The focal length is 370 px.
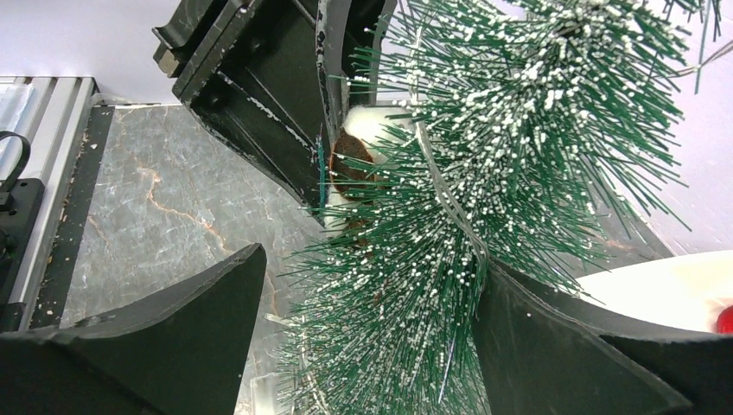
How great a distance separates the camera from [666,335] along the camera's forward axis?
6.1 cm

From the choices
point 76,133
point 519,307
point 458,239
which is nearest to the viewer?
point 519,307

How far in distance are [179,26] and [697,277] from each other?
0.534m

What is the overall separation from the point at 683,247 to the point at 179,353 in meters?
0.618

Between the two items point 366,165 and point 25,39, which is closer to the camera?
point 366,165

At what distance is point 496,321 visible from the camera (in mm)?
109

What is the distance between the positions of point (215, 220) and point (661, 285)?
1.610 ft

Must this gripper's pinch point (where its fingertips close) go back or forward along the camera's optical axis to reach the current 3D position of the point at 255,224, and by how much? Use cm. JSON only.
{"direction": "forward", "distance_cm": 27.1}

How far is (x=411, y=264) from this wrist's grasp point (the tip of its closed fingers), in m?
0.023

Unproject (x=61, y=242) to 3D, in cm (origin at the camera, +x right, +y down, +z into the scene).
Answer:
(-30.8, 3.4, 37.5)

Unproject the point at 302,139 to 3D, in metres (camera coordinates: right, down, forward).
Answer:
(-0.026, -0.029, 0.157)

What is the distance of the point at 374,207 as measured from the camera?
142 mm

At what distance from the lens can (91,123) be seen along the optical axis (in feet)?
1.611

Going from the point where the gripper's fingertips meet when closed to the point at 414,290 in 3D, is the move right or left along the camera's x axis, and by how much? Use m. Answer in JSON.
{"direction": "right", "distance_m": 0.019}

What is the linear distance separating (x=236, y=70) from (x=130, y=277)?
299 mm

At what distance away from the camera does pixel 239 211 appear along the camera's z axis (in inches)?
16.88

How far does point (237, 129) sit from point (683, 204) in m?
0.575

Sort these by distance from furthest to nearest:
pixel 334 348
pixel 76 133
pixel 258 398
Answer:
pixel 76 133, pixel 258 398, pixel 334 348

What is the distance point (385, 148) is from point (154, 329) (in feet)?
0.304

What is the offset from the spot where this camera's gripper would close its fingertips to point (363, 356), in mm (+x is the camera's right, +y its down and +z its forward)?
(1, 45, 8)

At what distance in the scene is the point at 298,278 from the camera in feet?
1.265

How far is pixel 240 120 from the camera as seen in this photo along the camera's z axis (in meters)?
0.160

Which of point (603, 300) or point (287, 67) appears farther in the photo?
point (603, 300)

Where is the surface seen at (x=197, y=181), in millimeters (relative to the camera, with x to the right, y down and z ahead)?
(-202, -34, 449)

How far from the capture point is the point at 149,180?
437mm

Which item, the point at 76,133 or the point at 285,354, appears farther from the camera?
the point at 76,133

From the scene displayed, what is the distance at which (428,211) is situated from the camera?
0.133 metres
